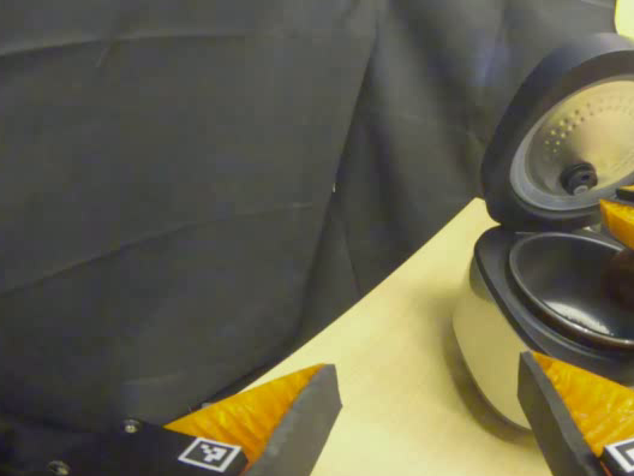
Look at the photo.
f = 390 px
Question: Tell me whether pixel (165, 273) is closer to the camera than the open rice cooker at (570, 307). Answer yes or no.
Answer: No

Question: Give me the range from the camera to pixel (321, 338). No need to be exact. Reply in plain English.
Answer: The camera sees pixel (321, 338) at a depth of 18 inches.

Question: How far away does pixel (250, 412) sit from the point where this was shot? No need to be exact. Reply in plain English.
Answer: Judging by eye, pixel (250, 412) is 5 inches from the camera.

Question: At what distance from the camera does pixel (173, 386) appear? No need to be exact. Reply in plain English.
Answer: Pixel (173, 386) has a depth from the camera of 34 inches.

Question: which one closer to camera, pixel (136, 141) or pixel (281, 88)? Reply in plain English.
Answer: When pixel (136, 141) and pixel (281, 88) are compared by distance to the camera, the closer is pixel (136, 141).

Question: Tell me the distance between the camera and pixel (187, 275). No need to be exact. Reply in plain English.
Answer: The distance from the camera to pixel (187, 275) is 31 inches.

Question: Measure how far pixel (173, 386) and the open rice cooker at (570, 307) are from each other. No need to be exact. Reply in plain English.
Answer: distance from pixel (173, 386) to the open rice cooker at (570, 307) is roughly 35 inches

